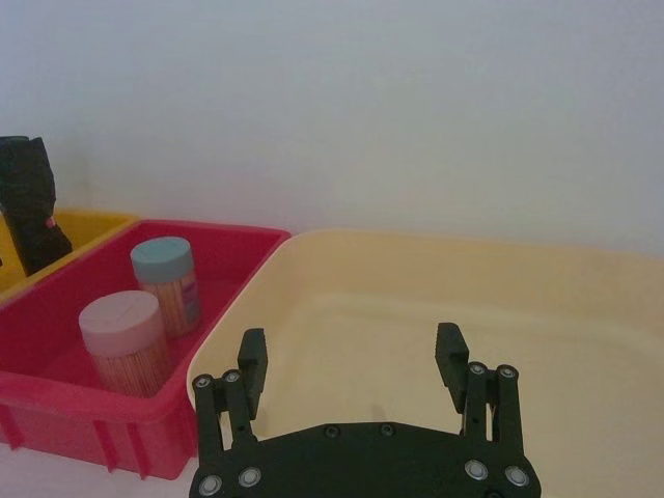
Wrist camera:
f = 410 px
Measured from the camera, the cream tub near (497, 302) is 39.0 cm away.
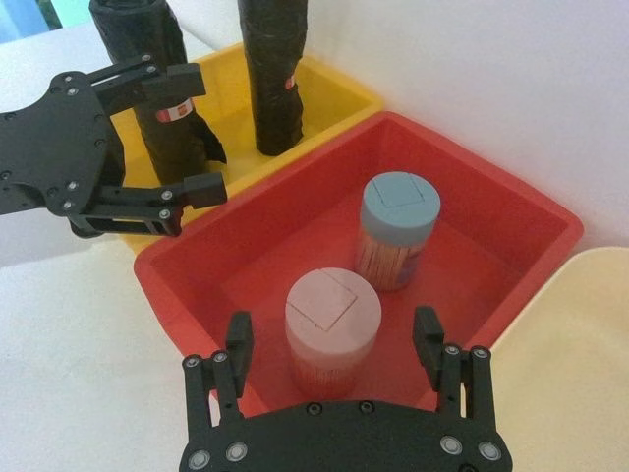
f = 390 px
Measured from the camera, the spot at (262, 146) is 37.4 cm away.
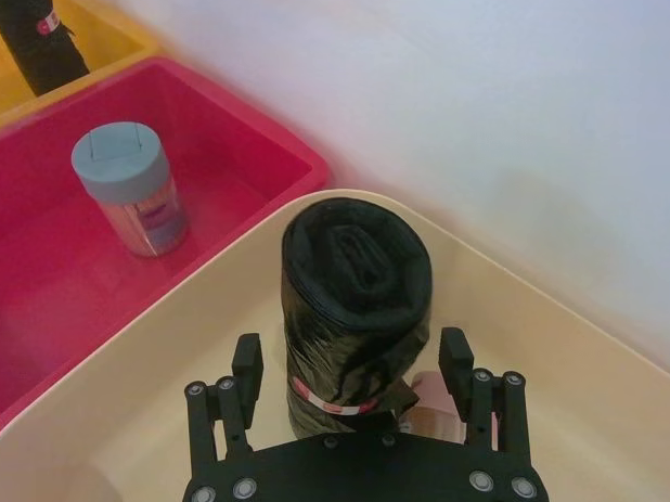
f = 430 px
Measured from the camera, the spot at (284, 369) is 25.7 cm away.
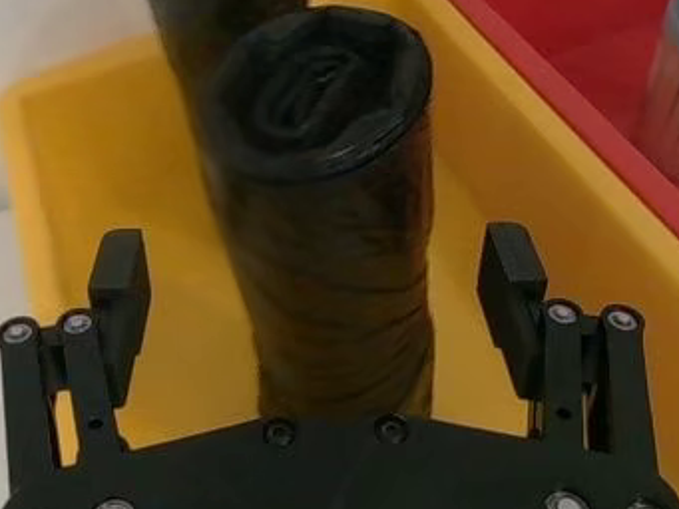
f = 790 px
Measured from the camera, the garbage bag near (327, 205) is 13.4 cm away.
